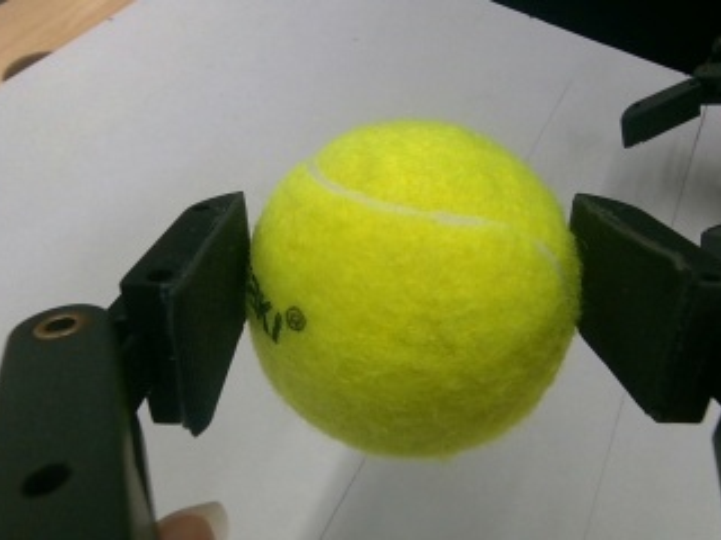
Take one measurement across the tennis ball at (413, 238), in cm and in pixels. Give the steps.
Physical span ≈ 5.5 cm
Opposite edges: (413, 120), (413, 455)
Span in pixels = 455 - 120 = 335 px
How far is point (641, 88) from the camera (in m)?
0.36
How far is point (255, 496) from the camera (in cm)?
19.2
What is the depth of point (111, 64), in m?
0.32
